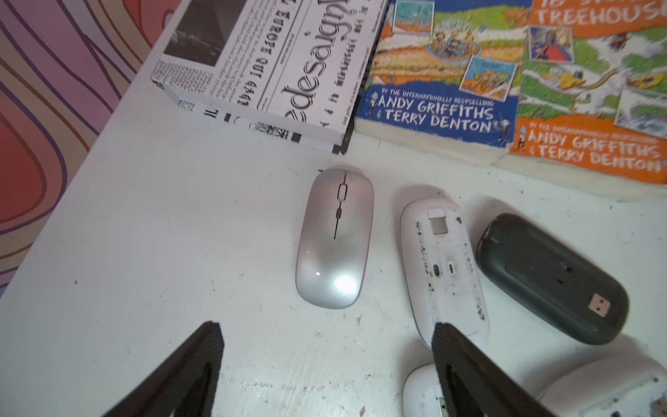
Question: Please report the distance between the lens and the desk @ <163, 235>. Answer in a sentence.
Answer: The desk @ <163, 235> is at a depth of 0.216m.

Question: From point <444, 302>, how far is the newspaper @ <274, 64>? Answer in a sentence.
Answer: Going straight from point <444, 302> to the newspaper @ <274, 64> covers 0.231m.

Question: Order the white mouse @ <440, 267> and point <426, 29> by distance to the camera: which is closest? Answer in a sentence.
Answer: Measured from the camera, the closer of the white mouse @ <440, 267> and point <426, 29> is the white mouse @ <440, 267>.

Question: Range to the silver mouse @ <335, 238>? Answer in a sentence.
Answer: The silver mouse @ <335, 238> sits 0.191m from the camera.

Question: From the camera's point of view, is the black mouse @ <548, 278> more than 0.1m away? Write 1 for yes and 0 for no.
Answer: 1

Question: Report the depth value at point <452, 252>. Answer in a sentence.
Answer: Point <452, 252> lies at roughly 0.186m from the camera.

Question: depth of point <83, 207>
Answer in a sentence.
Answer: Point <83, 207> lies at roughly 0.224m from the camera.

Question: Give me the range from the camera to the newspaper @ <274, 64>. Answer in a sentence.
Answer: The camera is separated from the newspaper @ <274, 64> by 0.206m.

